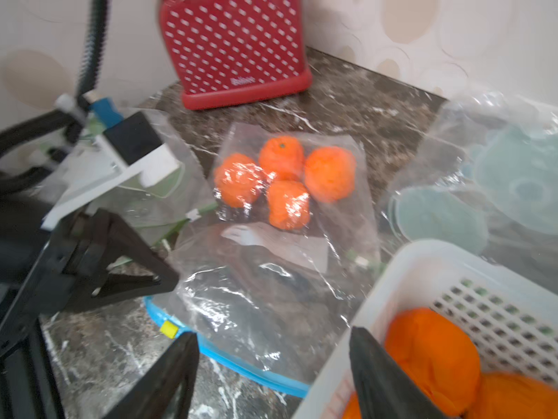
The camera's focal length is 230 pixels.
From which side should air be blown at the white basket seen at (533, 335) to move it away from the photo's middle, left or right? left
Which gripper side, left or right, should face the orange seen at (331, 162) for a sideways push, as the camera sees it? right
If a hook dragged the white basket seen at (533, 335) horizontally until it reached the nearer side edge of the picture, would it move left or right? right
